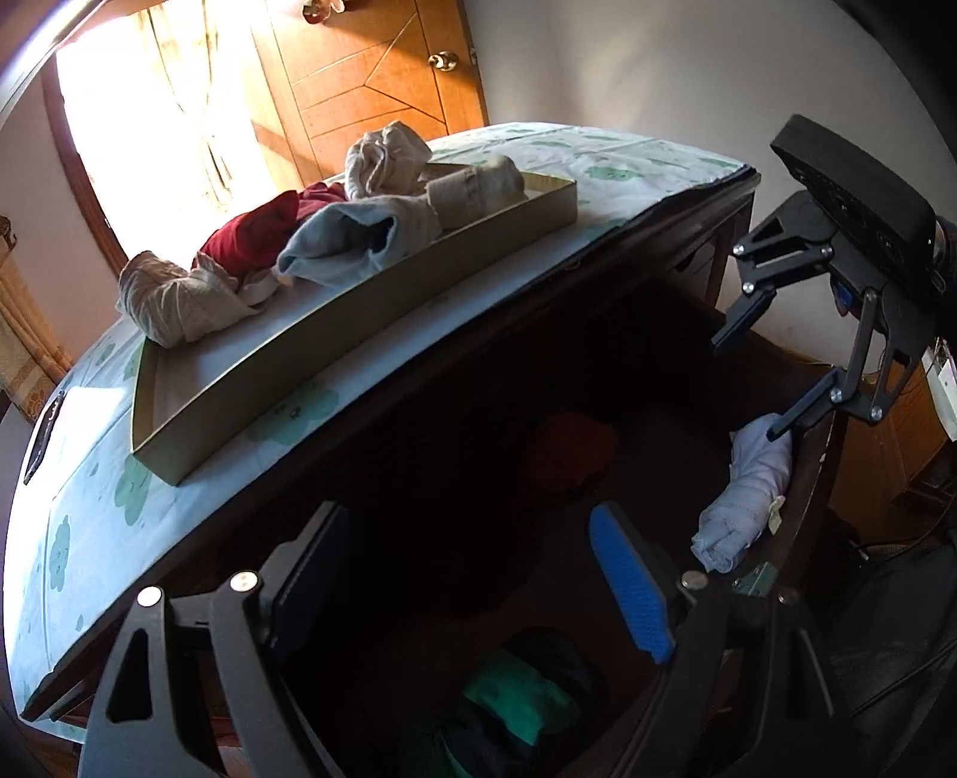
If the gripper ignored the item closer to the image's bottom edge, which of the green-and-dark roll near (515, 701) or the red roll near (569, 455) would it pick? The red roll
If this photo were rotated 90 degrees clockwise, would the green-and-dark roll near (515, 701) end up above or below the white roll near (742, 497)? Above
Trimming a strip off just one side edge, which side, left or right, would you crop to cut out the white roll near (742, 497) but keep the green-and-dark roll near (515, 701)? Right
